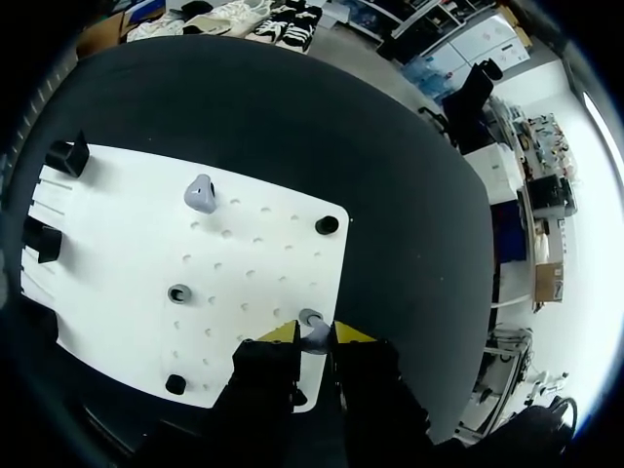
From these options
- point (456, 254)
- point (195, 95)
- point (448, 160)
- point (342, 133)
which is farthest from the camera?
point (448, 160)

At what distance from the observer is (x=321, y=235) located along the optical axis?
5.47 inches

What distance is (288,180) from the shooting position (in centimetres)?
14.2

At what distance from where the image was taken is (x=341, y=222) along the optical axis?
0.147m

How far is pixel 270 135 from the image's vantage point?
0.140 m

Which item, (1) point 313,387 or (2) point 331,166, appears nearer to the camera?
(1) point 313,387

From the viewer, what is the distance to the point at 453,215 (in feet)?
0.773

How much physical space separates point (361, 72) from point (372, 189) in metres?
2.006

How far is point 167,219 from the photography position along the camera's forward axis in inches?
3.87

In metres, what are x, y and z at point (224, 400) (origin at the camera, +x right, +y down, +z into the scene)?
(-0.033, 0.057, 0.054)

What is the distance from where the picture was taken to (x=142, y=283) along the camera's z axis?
0.288ft

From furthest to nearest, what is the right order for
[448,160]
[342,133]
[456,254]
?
[448,160], [456,254], [342,133]

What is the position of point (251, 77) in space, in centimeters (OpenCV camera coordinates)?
(-6.1, -15.6, 13.7)

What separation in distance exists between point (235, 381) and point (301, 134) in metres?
0.170

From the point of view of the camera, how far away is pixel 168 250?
97mm

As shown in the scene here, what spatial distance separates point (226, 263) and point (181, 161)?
74mm

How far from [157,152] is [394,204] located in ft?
0.672

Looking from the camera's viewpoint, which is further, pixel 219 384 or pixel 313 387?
pixel 313 387

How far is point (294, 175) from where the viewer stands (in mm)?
144

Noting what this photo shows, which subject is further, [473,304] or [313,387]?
[473,304]

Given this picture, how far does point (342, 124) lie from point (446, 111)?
2.128 meters

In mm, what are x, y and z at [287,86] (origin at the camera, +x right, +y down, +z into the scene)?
(-28, -150, 151)

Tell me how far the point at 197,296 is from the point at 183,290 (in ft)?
0.040
